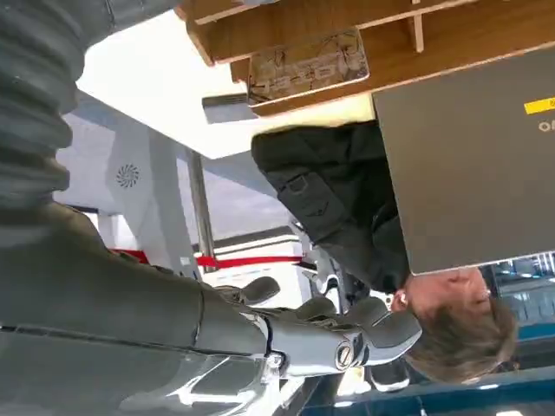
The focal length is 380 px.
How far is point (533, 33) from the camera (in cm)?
19.1
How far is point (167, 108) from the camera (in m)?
0.466
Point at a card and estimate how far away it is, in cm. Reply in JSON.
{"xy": [306, 65], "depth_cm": 17.2}
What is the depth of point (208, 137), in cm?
56.8
